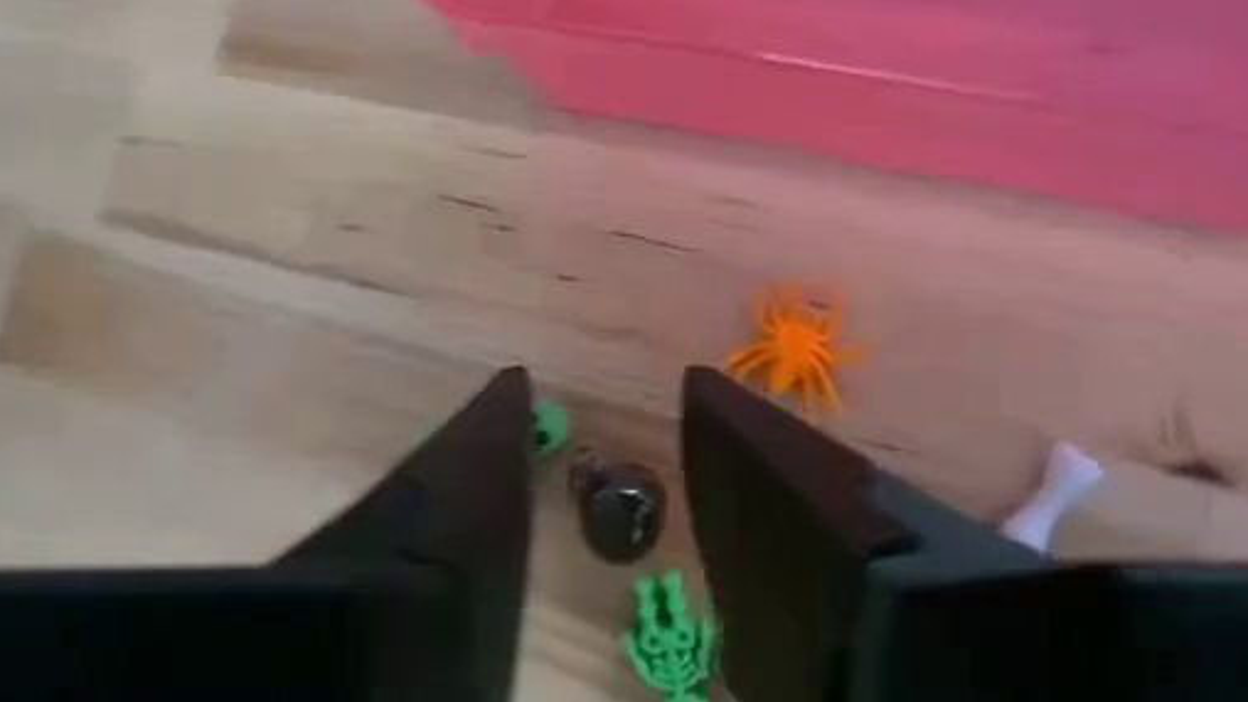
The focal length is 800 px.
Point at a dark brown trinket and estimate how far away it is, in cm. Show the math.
Position in the image: (619, 511)
Endpoints: (599, 558), (626, 460)
Apparent span = √((626 - 599)² + (558 - 460)²) = 102 px
Actual span ≈ 2.1 cm
Depth = focal length × actual span / apparent span = 800 × 2.1 / 102 = 16.5 cm
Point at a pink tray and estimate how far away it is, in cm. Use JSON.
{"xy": [921, 18], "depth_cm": 17.5}
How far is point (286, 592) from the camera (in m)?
0.034
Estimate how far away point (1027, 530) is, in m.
0.159
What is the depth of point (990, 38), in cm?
17.2
